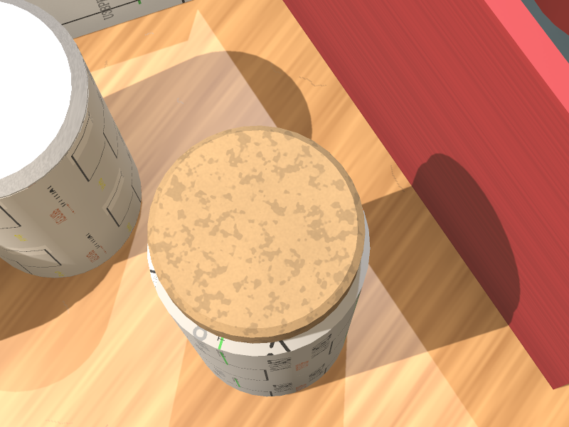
### Distance from camera to the spot at pixel (555, 328): does it exceed 200 millimeters?
yes

### As seen in the photo, which lies farther from the camera: the spot at pixel (383, 78) or the jar near (259, 256)?
spot at pixel (383, 78)

### Let me know the depth of the spot at pixel (15, 88). Answer in millimeters. Digits only.
313

### camera to the spot at pixel (514, 404) longer than camera to the spot at pixel (105, 107)?
yes

